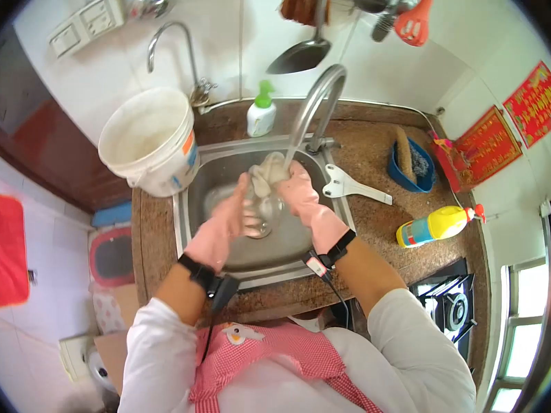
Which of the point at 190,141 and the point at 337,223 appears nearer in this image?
the point at 337,223

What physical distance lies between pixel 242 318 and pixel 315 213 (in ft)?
0.94

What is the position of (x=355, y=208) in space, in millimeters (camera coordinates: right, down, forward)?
(219, 5, 550)

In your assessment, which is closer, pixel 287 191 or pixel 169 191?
pixel 287 191

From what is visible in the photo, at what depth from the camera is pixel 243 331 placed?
0.898 ft

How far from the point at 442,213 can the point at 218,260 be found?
0.48 metres

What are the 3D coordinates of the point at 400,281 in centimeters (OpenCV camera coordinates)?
(20.7, 12.1, 28.8)

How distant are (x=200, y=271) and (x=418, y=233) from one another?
495 millimetres

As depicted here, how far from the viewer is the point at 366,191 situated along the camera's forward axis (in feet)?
1.84

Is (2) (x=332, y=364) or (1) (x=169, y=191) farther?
(1) (x=169, y=191)

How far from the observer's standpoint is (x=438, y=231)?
1.223 feet

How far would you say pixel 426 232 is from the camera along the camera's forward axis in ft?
1.37

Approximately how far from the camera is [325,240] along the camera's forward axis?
1.111ft

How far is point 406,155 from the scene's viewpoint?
540mm

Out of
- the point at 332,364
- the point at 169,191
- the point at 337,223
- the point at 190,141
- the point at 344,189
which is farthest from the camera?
the point at 344,189

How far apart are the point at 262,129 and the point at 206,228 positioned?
34.0 centimetres

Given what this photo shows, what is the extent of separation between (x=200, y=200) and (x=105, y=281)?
3.686 ft

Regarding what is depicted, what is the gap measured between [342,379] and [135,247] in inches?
20.44

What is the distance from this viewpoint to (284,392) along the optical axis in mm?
141

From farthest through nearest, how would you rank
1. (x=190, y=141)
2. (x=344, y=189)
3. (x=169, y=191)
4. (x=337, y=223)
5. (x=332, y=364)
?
(x=344, y=189), (x=169, y=191), (x=190, y=141), (x=337, y=223), (x=332, y=364)

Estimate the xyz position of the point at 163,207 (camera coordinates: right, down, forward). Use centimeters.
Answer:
(-28.5, 0.1, 48.4)

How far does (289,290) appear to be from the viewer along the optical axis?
46.3 centimetres

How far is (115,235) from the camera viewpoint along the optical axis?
115.4 centimetres
